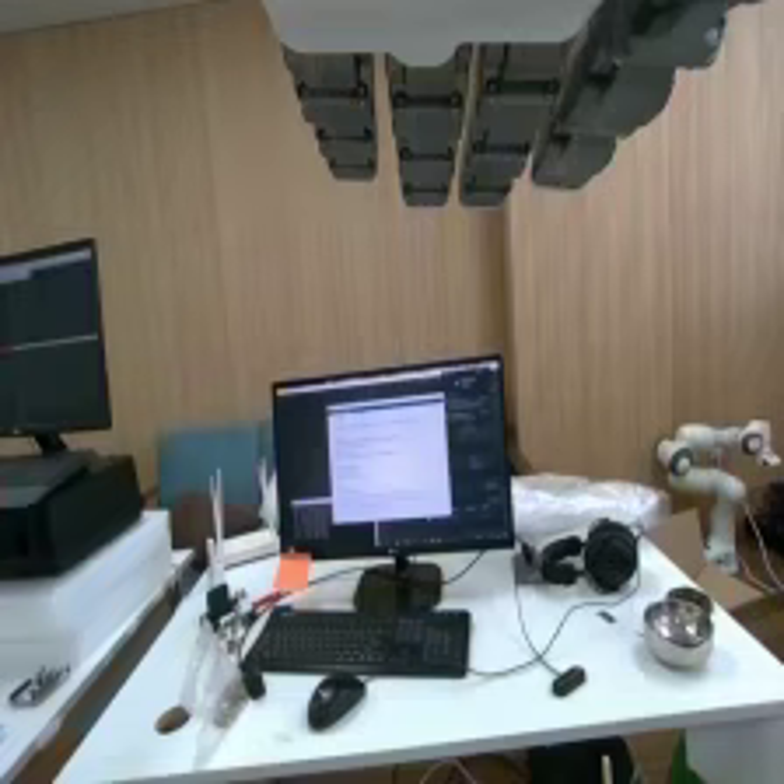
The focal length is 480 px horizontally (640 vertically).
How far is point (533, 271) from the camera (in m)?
2.575
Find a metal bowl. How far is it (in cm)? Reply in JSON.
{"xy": [677, 628], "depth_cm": 83.9}
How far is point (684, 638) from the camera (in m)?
0.821
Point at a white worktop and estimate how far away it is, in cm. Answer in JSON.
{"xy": [509, 708], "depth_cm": 78.4}
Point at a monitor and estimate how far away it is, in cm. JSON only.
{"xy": [390, 460], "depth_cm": 110.6}
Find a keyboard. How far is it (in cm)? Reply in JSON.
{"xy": [358, 645], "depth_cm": 94.9}
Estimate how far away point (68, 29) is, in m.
2.753
